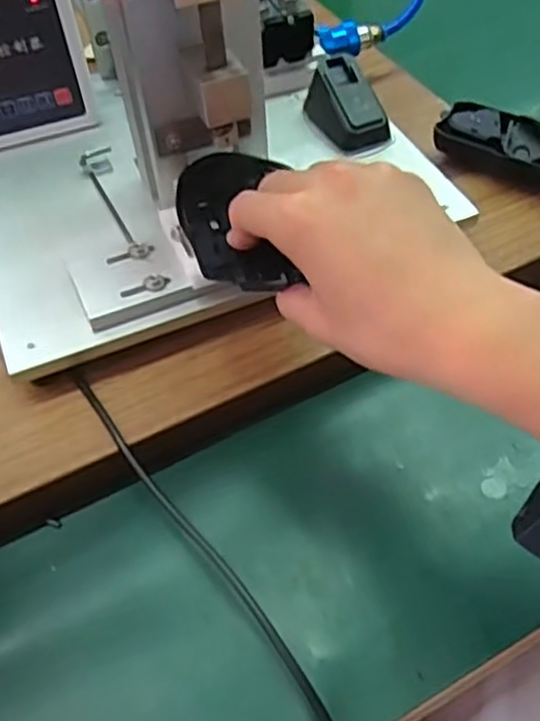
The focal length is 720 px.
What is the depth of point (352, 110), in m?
0.49
